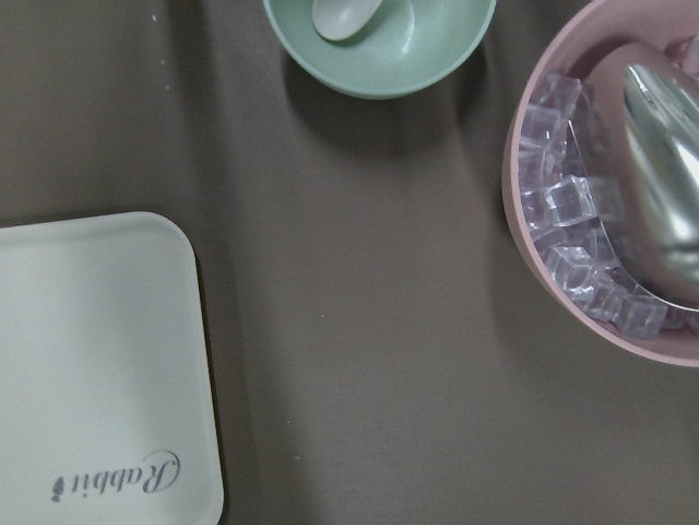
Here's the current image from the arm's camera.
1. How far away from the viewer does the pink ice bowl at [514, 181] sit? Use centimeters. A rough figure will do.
roughly 25 centimeters
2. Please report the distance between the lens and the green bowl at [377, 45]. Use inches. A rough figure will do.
roughly 13 inches
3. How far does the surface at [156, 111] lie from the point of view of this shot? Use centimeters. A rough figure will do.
roughly 34 centimeters
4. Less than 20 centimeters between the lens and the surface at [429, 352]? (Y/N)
N
